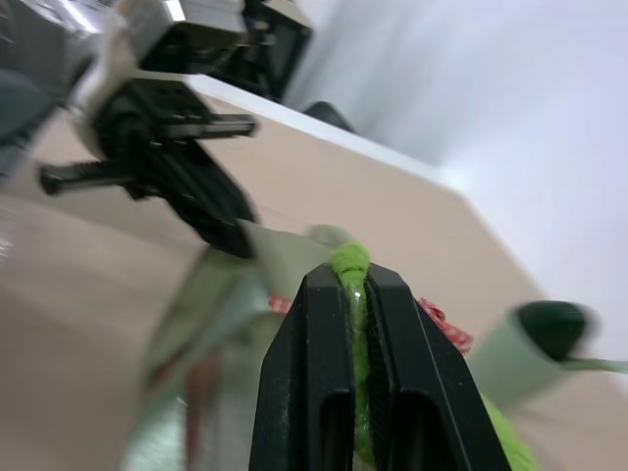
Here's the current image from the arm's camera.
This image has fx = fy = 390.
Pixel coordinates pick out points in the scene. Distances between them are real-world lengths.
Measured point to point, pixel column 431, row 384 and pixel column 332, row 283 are 0.028 m apart.
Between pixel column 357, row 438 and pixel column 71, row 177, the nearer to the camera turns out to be pixel column 357, row 438.
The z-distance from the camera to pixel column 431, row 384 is 0.061 m.
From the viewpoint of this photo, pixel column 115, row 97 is 0.196 m away.
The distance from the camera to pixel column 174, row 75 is 0.206 m.
